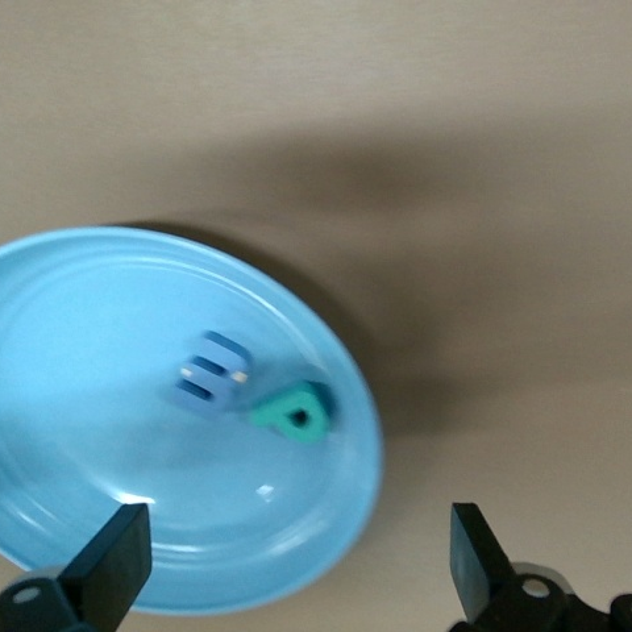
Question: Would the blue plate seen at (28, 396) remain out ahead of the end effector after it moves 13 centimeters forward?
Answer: No

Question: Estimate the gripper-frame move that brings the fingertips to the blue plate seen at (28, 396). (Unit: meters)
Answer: Left: 0.125 meters, up: 0.024 meters, forward: 0.061 meters

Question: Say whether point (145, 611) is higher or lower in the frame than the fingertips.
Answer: Lower

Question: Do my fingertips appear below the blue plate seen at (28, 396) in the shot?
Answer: Yes

